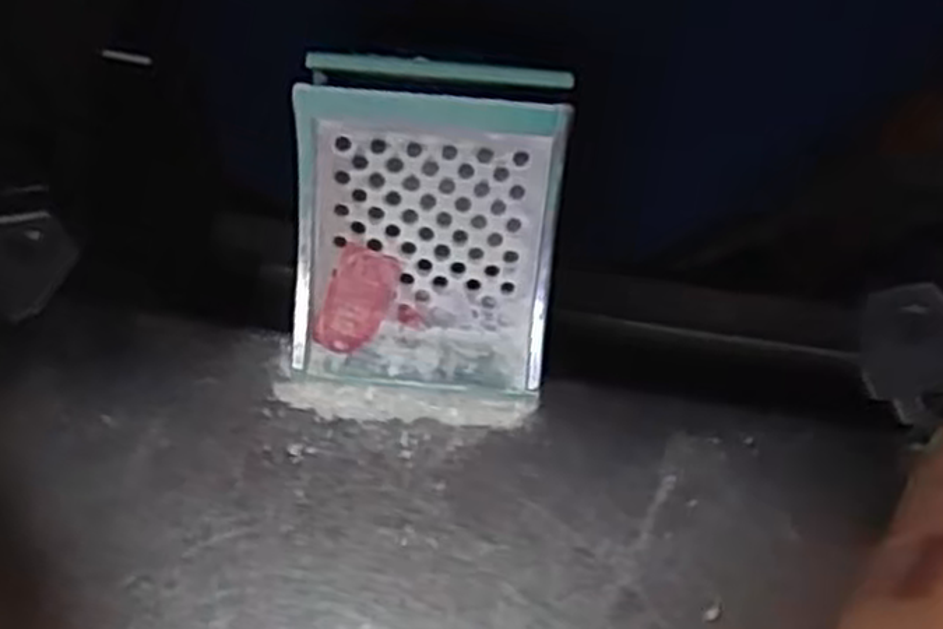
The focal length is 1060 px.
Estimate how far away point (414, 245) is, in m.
0.295
